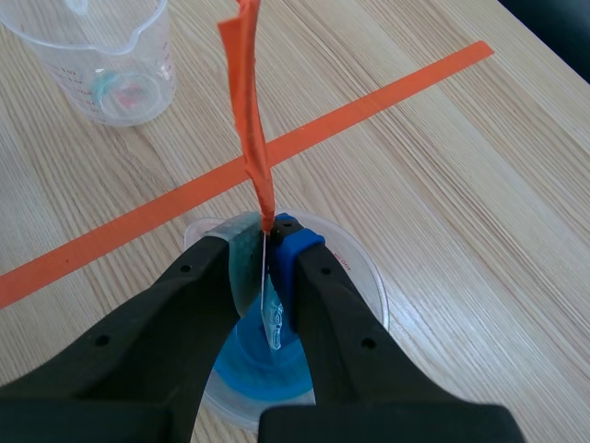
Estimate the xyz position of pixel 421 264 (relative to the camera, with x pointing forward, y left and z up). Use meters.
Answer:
(0.267, -0.090, -0.033)

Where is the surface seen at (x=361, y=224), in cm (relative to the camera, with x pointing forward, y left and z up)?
(27.2, -4.6, -0.4)

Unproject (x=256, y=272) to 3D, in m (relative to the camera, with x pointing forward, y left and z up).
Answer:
(0.121, 0.015, -0.018)

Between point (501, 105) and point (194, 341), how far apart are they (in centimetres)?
35.6

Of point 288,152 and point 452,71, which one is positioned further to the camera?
point 452,71

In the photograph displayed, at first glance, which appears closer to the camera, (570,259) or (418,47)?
(570,259)

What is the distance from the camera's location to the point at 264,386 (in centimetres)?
20.1

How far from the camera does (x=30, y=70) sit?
281 mm

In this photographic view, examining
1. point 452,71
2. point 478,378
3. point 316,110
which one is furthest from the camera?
point 452,71

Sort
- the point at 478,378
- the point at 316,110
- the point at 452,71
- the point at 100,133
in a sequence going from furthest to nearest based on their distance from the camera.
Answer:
the point at 452,71 → the point at 316,110 → the point at 100,133 → the point at 478,378

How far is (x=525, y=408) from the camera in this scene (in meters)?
0.24

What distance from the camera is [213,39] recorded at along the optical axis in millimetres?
317

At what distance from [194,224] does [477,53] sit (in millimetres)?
320

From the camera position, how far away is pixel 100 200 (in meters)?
0.25

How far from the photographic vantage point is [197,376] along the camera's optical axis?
88mm

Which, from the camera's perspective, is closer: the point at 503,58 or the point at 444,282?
the point at 444,282

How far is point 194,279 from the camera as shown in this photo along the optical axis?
0.272 ft

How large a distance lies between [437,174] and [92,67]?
25.5 centimetres

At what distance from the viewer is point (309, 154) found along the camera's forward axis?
288 mm

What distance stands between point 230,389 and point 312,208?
5.32 inches

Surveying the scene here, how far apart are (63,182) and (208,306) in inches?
8.76

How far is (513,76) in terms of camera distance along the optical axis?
1.154ft

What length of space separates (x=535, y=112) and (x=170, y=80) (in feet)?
1.07
